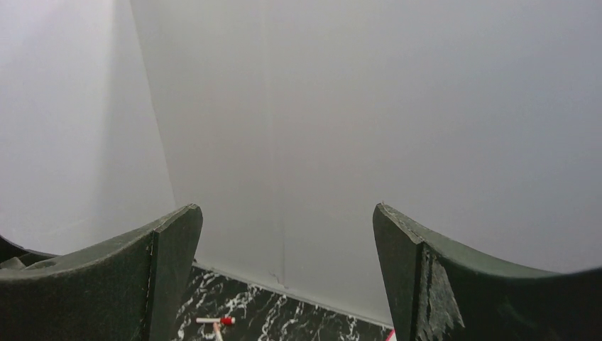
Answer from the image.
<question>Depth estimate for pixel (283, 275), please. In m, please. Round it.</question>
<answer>Its depth is about 0.95 meters.</answer>
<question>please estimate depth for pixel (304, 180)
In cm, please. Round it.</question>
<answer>I'd estimate 82 centimeters.</answer>
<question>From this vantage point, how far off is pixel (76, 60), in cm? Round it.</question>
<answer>Close to 70 centimeters.</answer>
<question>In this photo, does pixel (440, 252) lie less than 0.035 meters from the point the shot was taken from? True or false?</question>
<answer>false</answer>
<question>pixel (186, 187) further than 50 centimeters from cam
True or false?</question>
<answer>true</answer>
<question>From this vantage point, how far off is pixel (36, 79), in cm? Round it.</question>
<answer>The camera is 64 centimeters from pixel (36, 79).</answer>
